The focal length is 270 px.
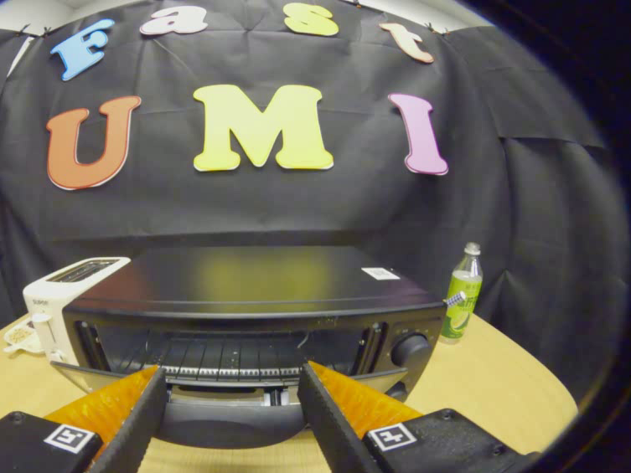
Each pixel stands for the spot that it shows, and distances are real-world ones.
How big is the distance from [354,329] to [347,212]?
508mm

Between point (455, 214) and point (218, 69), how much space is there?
85.0 centimetres

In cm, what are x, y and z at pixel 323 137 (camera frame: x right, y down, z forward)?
(3.6, -29.7, 67.1)

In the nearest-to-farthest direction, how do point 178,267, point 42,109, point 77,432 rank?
point 77,432 < point 178,267 < point 42,109

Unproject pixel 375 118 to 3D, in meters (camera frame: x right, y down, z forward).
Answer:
(0.202, -0.391, 0.704)

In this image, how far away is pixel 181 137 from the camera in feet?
1.88

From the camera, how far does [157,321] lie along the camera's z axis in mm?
152

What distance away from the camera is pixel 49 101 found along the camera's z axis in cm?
42.1

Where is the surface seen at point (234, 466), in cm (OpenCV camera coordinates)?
(-5.7, 26.9, 16.6)

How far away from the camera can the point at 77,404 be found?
5.5cm

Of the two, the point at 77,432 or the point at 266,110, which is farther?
the point at 266,110

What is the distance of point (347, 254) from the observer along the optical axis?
39.0 cm

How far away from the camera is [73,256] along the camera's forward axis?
48.5 centimetres

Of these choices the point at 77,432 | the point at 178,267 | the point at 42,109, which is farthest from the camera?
the point at 42,109

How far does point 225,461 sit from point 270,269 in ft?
0.84

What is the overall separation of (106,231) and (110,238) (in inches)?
0.87

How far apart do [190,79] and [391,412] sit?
850 millimetres

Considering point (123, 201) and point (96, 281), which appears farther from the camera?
point (123, 201)

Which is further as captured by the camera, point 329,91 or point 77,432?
point 329,91

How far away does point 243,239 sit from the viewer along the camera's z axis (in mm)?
610

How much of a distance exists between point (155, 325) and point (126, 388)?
0.07 meters

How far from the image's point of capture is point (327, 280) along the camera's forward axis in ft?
0.86

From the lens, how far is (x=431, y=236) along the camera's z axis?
757mm
